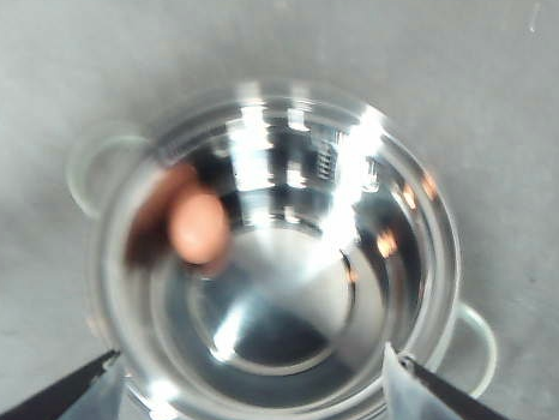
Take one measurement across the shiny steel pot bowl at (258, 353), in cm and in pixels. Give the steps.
True span ≈ 22.5 cm
Edges: (107, 337), (438, 192)
Span in the image = √((438 - 107)² + (337 - 192)²) = 361 px
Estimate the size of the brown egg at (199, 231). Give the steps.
True span ≈ 5.9 cm
Edges: (199, 186), (199, 264)
Span in the image = 264 - 186 = 78 px
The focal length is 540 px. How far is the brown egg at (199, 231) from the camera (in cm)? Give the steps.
Distance from the camera = focal length × true span / span in the image = 540 × 5.9 / 78 = 40.8 cm
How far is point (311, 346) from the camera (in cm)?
42.4
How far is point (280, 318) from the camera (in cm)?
43.0
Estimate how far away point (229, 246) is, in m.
0.444
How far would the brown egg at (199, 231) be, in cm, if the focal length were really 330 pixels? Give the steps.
Distance from the camera = focal length × true span / span in the image = 330 × 5.9 / 78 = 25.0 cm
